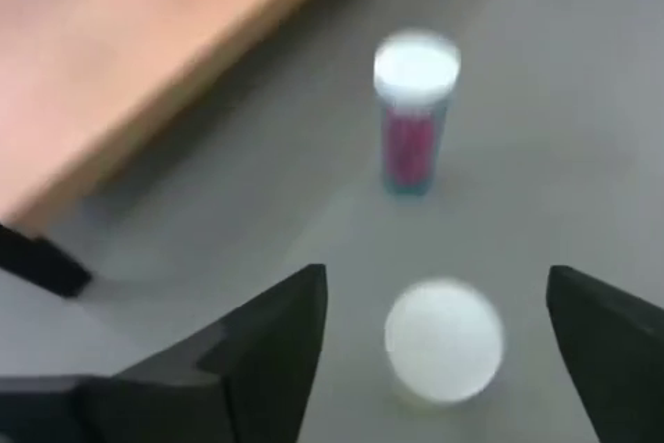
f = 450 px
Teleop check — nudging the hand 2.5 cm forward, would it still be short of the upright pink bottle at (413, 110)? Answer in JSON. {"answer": true}
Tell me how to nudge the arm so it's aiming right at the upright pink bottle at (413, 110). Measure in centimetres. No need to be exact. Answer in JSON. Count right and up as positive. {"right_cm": -1, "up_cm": 3}
